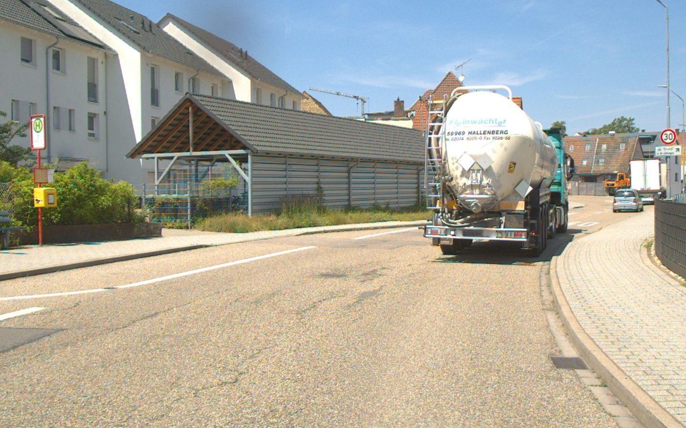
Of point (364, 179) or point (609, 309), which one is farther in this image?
point (364, 179)

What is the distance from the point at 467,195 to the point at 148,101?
93.4 feet

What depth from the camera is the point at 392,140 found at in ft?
138

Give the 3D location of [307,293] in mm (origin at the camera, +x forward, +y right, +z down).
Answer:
(11806, -546, 1161)

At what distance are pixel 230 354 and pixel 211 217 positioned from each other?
20.1 metres

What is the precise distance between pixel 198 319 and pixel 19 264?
6847 millimetres

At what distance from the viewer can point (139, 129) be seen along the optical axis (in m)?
40.5

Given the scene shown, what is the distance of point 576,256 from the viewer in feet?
57.1

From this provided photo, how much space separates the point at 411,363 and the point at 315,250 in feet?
43.8

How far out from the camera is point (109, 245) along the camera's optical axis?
19364 mm

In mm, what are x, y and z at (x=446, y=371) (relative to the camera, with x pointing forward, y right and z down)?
(6716, 904, 1312)

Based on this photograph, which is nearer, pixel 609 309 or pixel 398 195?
pixel 609 309

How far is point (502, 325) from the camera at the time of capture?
9.10m

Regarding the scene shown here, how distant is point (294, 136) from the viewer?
32289 millimetres

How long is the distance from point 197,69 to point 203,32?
11488 mm

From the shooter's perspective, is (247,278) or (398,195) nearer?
(247,278)

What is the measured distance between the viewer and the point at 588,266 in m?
15.0

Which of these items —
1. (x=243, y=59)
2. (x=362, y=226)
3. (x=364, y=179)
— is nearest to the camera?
(x=362, y=226)

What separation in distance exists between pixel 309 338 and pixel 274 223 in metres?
19.7

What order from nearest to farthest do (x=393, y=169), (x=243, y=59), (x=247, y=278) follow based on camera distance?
(x=247, y=278), (x=393, y=169), (x=243, y=59)

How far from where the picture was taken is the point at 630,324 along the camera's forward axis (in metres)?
8.52

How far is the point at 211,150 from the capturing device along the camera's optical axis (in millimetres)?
34216

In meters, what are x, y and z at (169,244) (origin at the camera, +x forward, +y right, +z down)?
(19.78, -4.43, 0.75)
